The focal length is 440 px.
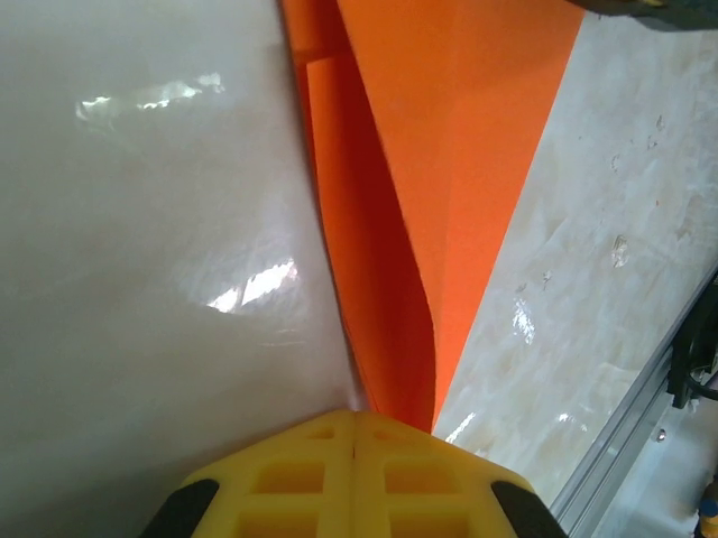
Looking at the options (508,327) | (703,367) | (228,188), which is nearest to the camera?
(228,188)

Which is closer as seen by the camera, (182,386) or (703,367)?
(182,386)

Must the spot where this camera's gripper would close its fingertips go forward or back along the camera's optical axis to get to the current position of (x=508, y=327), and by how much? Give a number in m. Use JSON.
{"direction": "forward", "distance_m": 0.040}

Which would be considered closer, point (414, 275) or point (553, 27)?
point (414, 275)

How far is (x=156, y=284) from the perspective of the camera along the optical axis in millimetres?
62

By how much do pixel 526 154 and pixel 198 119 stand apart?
3.43 inches

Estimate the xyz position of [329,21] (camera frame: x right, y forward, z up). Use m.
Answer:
(-0.003, 0.068, 0.039)

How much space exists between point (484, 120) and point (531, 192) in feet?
0.112

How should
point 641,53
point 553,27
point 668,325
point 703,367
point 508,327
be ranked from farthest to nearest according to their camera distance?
point 703,367
point 668,325
point 641,53
point 508,327
point 553,27

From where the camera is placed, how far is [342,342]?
0.089 meters

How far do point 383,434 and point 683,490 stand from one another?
602mm

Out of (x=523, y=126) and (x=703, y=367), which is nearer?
(x=523, y=126)

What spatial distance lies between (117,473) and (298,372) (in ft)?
0.107

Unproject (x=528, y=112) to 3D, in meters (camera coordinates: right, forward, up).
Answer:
(0.045, 0.112, 0.041)

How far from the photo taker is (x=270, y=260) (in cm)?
7.3

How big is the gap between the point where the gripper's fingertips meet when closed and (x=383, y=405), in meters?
0.008

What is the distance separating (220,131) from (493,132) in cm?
6.8

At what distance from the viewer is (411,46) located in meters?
0.077

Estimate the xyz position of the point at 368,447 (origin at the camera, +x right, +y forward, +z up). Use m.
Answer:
(0.003, 0.073, -0.029)

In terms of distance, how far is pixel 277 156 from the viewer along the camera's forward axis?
2.74 inches

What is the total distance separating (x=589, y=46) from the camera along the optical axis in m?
0.129

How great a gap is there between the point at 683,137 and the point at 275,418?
0.776 feet

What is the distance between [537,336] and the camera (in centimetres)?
15.0

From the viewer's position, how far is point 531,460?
17.1 cm

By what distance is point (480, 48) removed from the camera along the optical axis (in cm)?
9.4

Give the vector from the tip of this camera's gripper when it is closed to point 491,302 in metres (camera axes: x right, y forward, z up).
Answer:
(0.039, 0.031, 0.026)

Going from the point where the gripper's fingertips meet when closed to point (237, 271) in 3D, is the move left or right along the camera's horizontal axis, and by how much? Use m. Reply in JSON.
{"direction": "left", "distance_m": 0.019}
